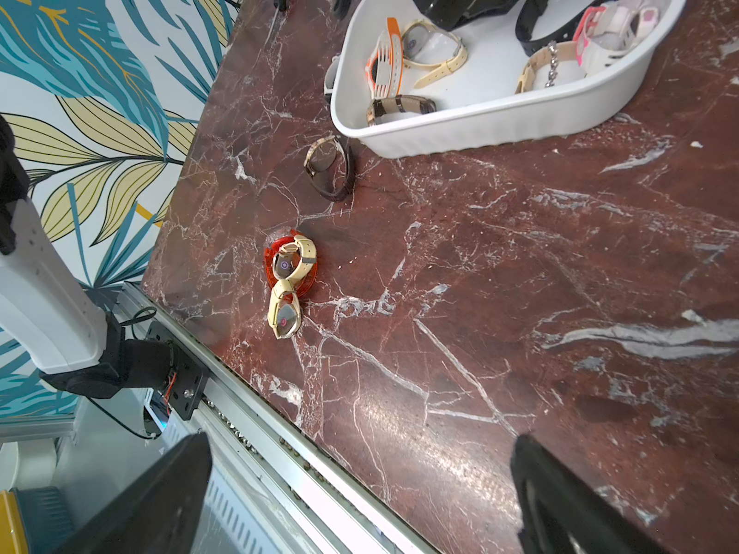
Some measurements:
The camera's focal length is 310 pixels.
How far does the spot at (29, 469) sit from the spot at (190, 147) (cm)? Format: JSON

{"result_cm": 67.4}

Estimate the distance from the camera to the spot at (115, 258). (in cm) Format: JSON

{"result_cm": 63.3}

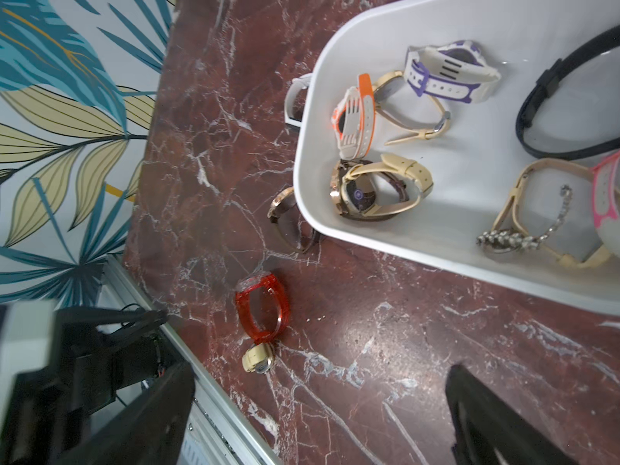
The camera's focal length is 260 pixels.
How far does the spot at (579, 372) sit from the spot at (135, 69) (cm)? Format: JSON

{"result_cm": 78.6}

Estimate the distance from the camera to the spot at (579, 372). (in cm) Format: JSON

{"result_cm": 17.1}

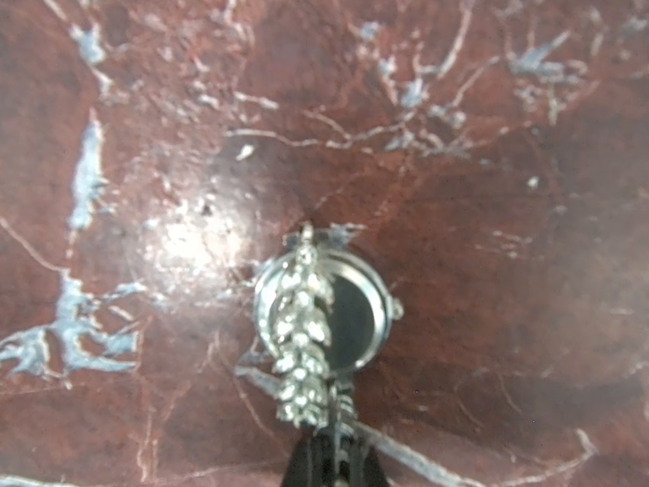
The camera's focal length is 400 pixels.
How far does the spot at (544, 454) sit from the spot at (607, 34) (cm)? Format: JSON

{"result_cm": 8.3}

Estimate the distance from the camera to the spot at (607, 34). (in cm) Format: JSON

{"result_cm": 6.2}

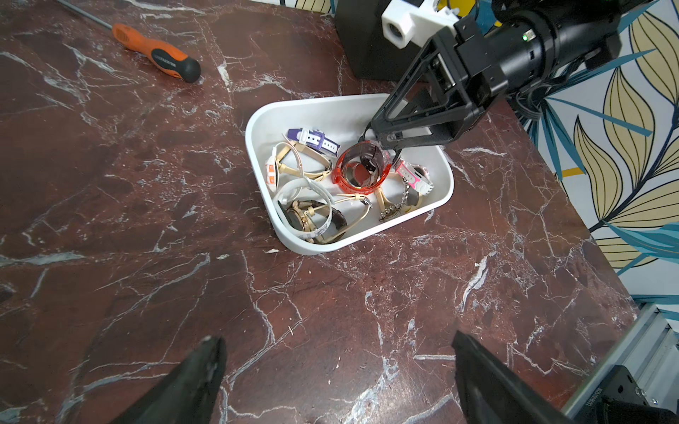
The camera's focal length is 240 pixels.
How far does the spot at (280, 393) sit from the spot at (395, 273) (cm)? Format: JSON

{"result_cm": 17.6}

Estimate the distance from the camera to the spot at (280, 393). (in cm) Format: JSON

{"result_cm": 21.9}

